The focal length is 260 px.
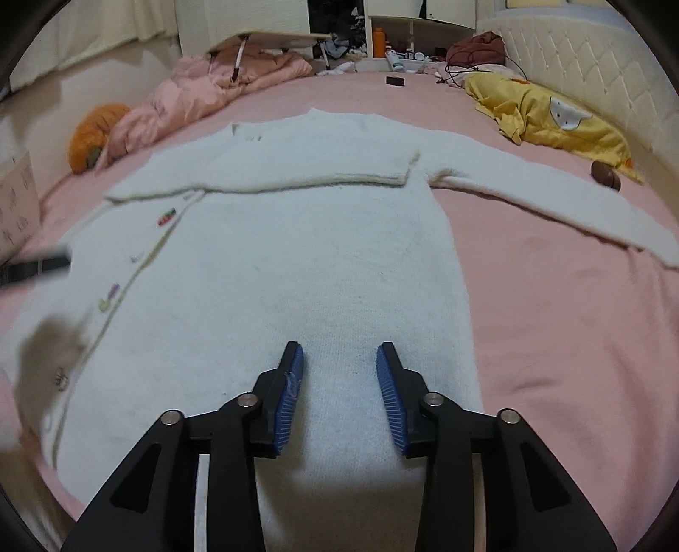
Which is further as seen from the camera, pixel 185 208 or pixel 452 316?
pixel 185 208

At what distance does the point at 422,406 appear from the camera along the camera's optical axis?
0.073 metres

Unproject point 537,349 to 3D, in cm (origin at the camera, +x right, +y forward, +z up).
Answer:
(11.2, 11.2, -3.6)

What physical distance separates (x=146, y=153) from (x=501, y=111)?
859 millimetres

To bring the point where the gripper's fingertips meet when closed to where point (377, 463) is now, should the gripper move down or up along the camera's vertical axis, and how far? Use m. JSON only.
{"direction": "down", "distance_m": 0.034}

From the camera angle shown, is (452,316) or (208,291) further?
(208,291)

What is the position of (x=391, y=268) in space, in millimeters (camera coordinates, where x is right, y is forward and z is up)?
(31, 146, 10)

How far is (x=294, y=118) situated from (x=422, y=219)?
0.365 metres

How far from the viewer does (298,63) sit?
95.1cm

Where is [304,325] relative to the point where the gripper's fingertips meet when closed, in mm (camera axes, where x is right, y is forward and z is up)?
(-17, 1, 17)

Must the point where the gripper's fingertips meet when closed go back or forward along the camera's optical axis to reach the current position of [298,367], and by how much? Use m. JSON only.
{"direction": "back", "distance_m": 0.022}

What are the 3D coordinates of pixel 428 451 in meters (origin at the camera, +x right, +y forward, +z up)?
(0.027, 0.062, -0.049)

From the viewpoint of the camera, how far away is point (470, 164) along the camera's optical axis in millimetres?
228

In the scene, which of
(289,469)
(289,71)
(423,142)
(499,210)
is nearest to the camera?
(289,469)

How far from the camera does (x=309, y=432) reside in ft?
0.316

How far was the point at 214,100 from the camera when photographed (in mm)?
619

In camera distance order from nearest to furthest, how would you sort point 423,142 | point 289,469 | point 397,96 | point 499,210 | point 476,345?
point 289,469 < point 476,345 < point 499,210 < point 423,142 < point 397,96

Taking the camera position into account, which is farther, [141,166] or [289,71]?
[289,71]

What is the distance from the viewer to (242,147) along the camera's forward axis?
0.314m

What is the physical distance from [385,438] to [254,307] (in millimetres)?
95

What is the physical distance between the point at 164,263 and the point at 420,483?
0.218 metres

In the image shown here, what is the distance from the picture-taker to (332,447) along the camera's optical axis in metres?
0.092

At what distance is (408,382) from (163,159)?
0.517 m

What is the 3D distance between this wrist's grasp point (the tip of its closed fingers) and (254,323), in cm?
4.8

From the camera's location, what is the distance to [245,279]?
0.507ft

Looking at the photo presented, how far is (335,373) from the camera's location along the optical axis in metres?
0.112

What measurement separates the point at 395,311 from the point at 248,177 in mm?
206
